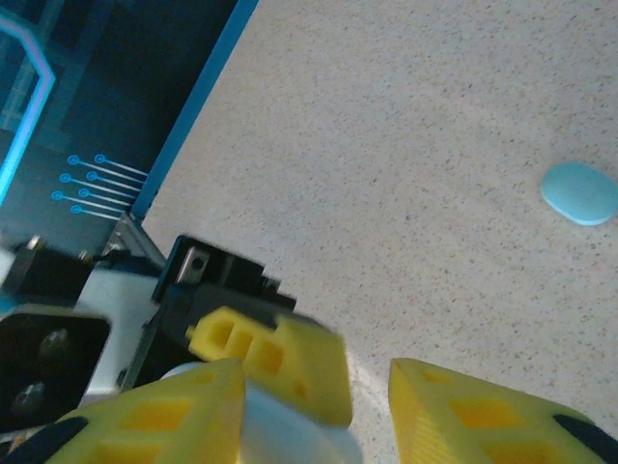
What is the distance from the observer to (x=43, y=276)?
12.5 centimetres

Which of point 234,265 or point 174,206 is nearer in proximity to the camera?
point 234,265

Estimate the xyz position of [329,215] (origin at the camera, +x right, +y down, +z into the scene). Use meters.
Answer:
(0.024, -0.026, 0.478)

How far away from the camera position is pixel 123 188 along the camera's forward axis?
746 mm

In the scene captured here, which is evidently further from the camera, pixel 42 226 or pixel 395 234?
pixel 42 226

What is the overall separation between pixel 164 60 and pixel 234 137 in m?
0.212

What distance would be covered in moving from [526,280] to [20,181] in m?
0.753

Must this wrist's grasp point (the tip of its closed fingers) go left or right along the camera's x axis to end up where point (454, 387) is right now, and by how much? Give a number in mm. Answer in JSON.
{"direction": "right", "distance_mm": 26}

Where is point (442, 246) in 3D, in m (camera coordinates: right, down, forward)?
(0.136, 0.010, 0.389)

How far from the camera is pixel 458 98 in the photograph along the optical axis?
409 millimetres

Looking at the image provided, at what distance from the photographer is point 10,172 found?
612 mm

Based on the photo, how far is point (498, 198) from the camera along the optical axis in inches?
14.43

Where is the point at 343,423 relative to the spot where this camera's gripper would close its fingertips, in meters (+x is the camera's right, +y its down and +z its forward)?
(0.008, 0.021, 0.019)

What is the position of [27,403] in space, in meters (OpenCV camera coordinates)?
(-0.090, 0.053, 0.118)

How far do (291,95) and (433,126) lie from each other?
232mm

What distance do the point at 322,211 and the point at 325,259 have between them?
63 millimetres

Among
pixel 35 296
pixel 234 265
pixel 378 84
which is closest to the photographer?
pixel 35 296

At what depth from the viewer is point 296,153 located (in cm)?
53.1

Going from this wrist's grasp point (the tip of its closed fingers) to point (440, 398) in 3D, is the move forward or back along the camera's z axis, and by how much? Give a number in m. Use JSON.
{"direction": "back", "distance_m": 0.025}

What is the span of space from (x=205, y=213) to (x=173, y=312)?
488mm

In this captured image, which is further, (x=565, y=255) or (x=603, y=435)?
(x=565, y=255)

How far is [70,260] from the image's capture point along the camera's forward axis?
0.439 feet

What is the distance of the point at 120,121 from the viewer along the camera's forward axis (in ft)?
2.218

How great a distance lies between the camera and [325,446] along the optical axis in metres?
0.099

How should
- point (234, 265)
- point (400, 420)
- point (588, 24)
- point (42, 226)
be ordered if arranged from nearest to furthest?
point (400, 420) → point (234, 265) → point (588, 24) → point (42, 226)

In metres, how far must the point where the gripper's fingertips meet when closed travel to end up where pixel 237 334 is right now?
0.051

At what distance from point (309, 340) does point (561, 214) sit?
0.308m
